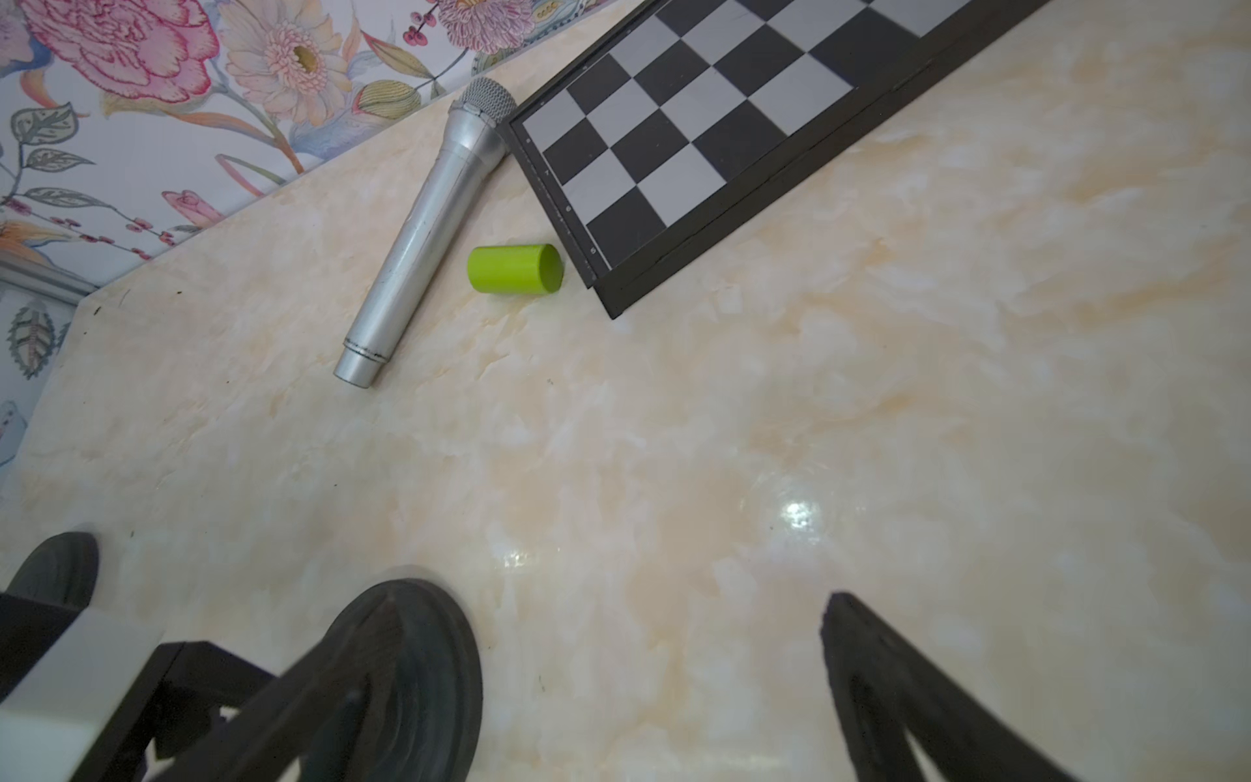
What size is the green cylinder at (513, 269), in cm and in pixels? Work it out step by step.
Actual span ≈ 6.3 cm
Edge pixels: (468, 269), (562, 269)
Span in the image = 562 − 468 = 94 px
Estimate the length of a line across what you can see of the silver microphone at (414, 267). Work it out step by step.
Actual span ≈ 23.1 cm
Edge pixels: (360, 387), (498, 84)
Span in the image = √((498 − 360)² + (387 − 84)²) = 333 px
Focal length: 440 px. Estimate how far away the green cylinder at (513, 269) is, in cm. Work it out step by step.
Distance from the camera = focal length × actual span ÷ span in the image = 440 × 6.3 ÷ 94 = 29.5 cm
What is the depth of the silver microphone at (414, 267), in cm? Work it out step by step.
Distance from the camera = focal length × actual span ÷ span in the image = 440 × 23.1 ÷ 333 = 30.5 cm
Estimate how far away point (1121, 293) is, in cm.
18.1
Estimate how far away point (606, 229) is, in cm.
24.7
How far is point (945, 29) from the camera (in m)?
0.217
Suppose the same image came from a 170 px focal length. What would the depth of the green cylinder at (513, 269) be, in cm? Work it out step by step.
Distance from the camera = focal length × actual span ÷ span in the image = 170 × 6.3 ÷ 94 = 11.4 cm
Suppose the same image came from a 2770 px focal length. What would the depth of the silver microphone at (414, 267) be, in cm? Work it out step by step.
Distance from the camera = focal length × actual span ÷ span in the image = 2770 × 23.1 ÷ 333 = 192.2 cm
